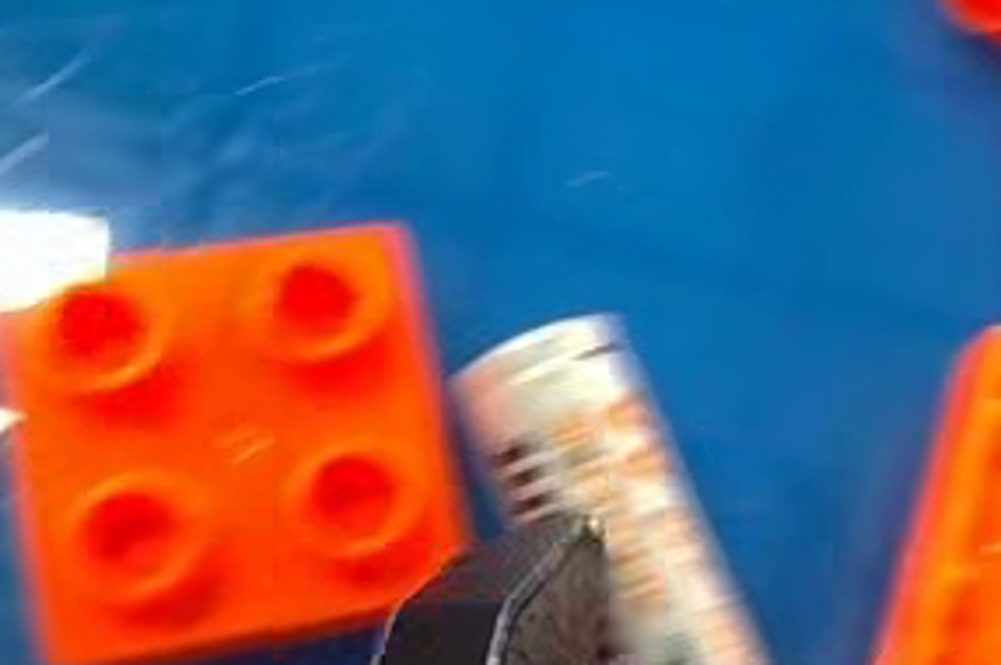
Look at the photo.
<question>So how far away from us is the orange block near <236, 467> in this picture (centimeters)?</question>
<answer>10.6 centimeters.</answer>
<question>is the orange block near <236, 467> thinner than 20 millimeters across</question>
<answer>Nope.</answer>
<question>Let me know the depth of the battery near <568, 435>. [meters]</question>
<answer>0.114 meters.</answer>
